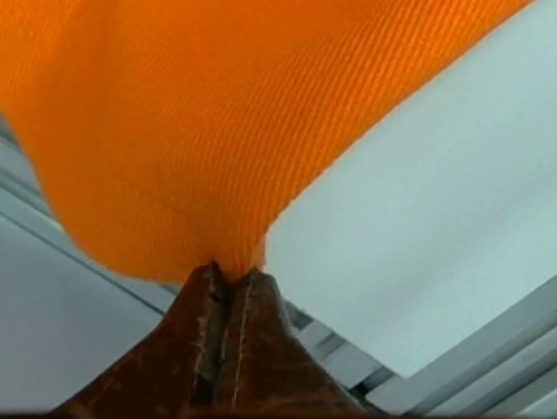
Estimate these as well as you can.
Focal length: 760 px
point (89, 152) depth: 183 millimeters.
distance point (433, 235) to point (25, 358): 166 millimeters.
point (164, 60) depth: 176 millimeters.
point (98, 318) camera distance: 298 millimeters.
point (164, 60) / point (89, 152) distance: 30 millimeters.
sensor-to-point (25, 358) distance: 298 millimeters.
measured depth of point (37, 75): 192 millimeters.
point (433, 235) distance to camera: 255 millimeters.
